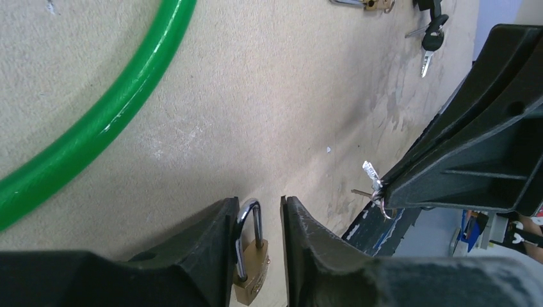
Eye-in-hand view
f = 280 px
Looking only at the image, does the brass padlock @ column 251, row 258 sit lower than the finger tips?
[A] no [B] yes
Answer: [B]
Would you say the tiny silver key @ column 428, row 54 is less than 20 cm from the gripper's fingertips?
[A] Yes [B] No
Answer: [B]
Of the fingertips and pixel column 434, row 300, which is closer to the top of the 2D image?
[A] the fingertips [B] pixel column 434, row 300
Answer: [A]
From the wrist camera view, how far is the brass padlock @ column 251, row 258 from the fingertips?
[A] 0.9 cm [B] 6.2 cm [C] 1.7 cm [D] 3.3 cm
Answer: [D]
